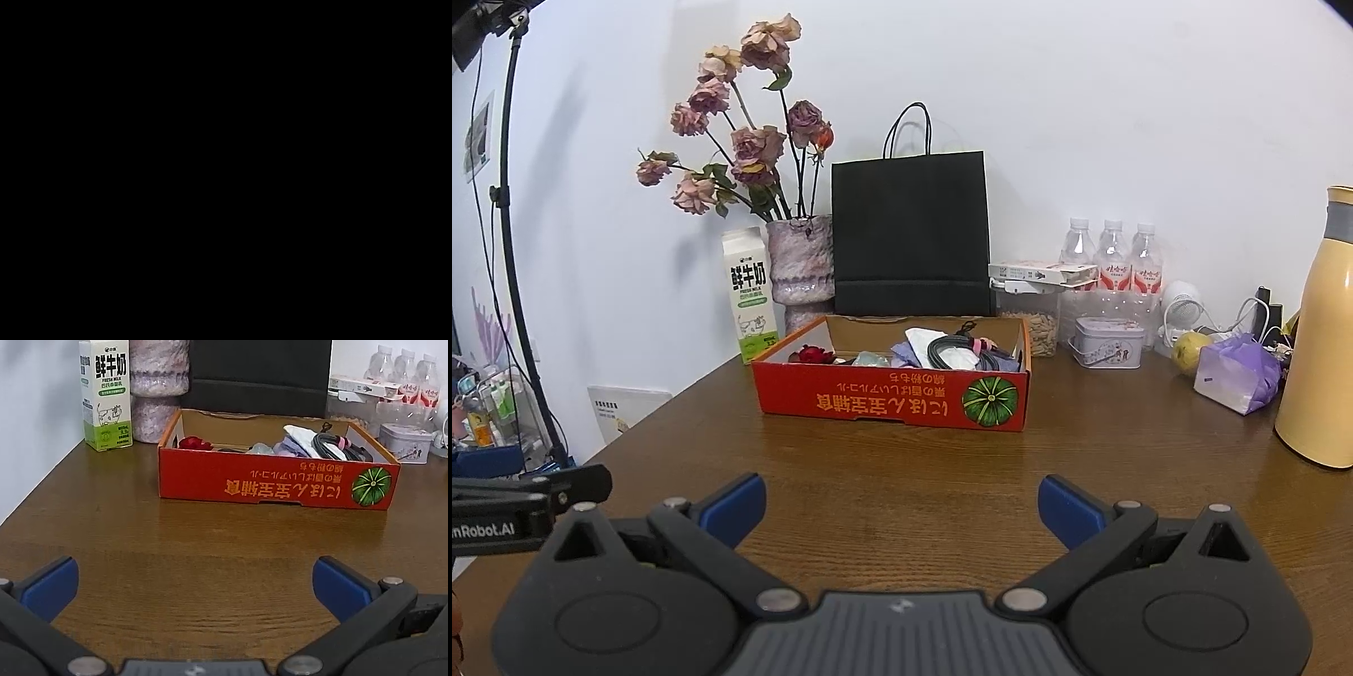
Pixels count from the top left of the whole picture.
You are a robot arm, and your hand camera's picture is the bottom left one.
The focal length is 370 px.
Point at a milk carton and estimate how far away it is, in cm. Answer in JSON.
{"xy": [104, 387], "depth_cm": 62.1}
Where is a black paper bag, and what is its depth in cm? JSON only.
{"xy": [262, 347], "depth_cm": 63.5}
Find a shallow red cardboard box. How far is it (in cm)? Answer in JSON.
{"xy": [277, 483], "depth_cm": 46.8}
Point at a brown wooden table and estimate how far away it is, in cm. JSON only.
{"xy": [208, 544], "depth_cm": 39.3}
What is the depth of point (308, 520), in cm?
44.7
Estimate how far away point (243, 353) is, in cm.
64.2
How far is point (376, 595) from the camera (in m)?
0.09
